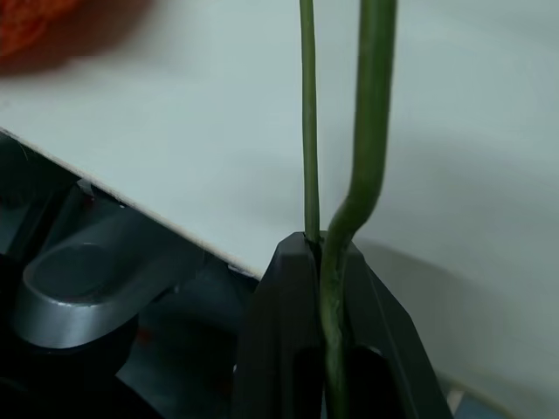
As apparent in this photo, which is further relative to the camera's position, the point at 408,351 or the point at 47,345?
the point at 47,345

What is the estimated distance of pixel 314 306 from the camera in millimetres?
64

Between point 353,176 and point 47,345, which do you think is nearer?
point 353,176

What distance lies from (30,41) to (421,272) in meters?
0.188

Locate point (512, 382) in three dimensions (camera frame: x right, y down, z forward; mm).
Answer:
(70, 51, 101)

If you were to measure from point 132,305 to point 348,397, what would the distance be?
0.313 metres

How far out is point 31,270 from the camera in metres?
0.286

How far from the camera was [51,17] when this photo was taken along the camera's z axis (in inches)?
5.81

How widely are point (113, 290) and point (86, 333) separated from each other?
0.134ft

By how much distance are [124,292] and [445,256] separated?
0.288m

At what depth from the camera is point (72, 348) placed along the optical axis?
285mm

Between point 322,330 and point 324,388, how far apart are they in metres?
0.011

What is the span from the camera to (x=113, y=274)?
12.22 inches

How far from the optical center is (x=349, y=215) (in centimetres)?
5.8

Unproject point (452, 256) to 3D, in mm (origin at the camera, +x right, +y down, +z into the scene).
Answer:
(58, 15, 113)

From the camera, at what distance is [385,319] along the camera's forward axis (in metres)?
0.064

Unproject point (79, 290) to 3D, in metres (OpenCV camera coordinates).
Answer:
(-0.165, 0.067, 0.288)

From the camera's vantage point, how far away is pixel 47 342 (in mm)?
276

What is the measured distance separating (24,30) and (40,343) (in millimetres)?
241

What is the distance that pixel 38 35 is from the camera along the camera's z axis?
150 mm
